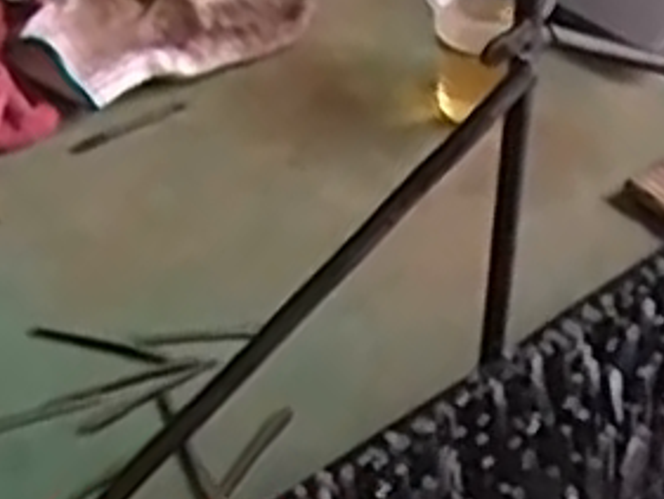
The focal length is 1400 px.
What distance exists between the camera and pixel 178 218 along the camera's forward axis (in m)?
0.710

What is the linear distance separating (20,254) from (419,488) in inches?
10.93

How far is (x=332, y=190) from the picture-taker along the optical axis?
2.423 ft

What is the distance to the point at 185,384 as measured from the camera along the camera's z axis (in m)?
0.641

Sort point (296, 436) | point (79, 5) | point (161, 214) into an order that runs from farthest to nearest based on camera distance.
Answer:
point (79, 5)
point (161, 214)
point (296, 436)

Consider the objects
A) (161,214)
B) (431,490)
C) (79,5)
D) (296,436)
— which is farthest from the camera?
(79,5)

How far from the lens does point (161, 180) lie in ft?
2.406

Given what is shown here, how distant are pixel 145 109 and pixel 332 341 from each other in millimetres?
221

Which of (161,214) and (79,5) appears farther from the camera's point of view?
(79,5)

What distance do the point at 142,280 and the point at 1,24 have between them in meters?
0.233

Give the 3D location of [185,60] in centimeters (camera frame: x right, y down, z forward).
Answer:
(-8.2, -10.6, 80.5)

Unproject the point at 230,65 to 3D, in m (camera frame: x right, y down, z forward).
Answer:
(-0.057, -0.105, 0.812)

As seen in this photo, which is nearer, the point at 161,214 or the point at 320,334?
the point at 320,334

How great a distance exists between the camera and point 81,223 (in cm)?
70.3

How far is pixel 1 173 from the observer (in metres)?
0.752

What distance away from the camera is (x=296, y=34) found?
830mm

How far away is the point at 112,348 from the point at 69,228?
3.04 inches

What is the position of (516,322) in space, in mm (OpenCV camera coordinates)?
(91, 36, 685)

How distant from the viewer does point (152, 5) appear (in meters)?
0.841

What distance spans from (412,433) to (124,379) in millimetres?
173

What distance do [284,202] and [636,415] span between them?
270 millimetres

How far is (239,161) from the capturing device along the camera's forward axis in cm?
75.8
